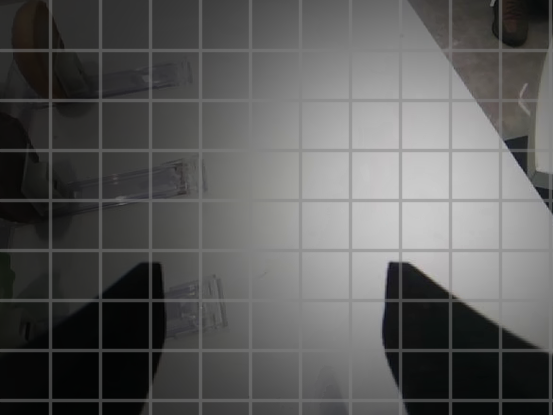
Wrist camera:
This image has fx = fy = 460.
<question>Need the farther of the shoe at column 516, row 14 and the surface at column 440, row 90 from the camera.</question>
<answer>The shoe at column 516, row 14.</answer>
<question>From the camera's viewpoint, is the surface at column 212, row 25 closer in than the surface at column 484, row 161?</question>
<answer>No.</answer>
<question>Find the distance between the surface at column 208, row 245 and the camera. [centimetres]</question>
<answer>37.2 cm.</answer>
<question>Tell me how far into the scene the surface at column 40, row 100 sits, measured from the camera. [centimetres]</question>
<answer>48.4 cm.</answer>
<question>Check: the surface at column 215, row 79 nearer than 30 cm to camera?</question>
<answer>No.</answer>
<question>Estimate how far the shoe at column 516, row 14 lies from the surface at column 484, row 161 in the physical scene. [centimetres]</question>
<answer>173.0 cm.</answer>
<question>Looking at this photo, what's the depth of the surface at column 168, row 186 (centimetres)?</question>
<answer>40.9 cm.</answer>
